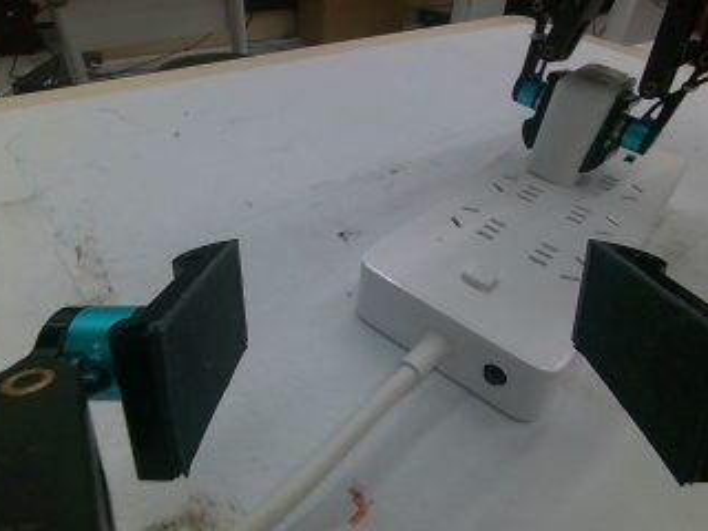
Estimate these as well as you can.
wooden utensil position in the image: Not in view.
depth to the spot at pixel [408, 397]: 0.179 m.
